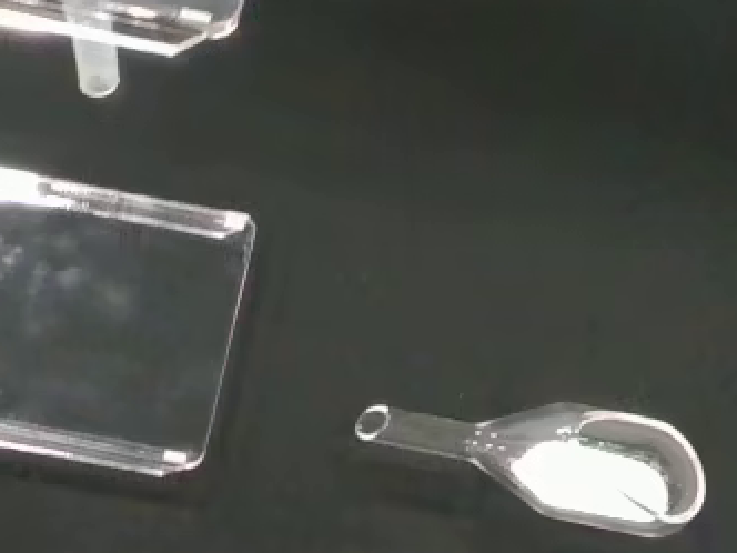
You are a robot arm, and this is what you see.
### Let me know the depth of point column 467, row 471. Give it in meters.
Point column 467, row 471 sits about 0.424 m away.

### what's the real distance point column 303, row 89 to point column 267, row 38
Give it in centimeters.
The distance is about 2.8 cm.

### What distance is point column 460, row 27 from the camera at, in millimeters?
About 527 mm from the camera.

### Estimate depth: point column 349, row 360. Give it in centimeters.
The depth is 44.0 cm.

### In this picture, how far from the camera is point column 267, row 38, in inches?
It's roughly 20.1 in from the lens.

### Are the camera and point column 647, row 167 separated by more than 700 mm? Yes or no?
No.

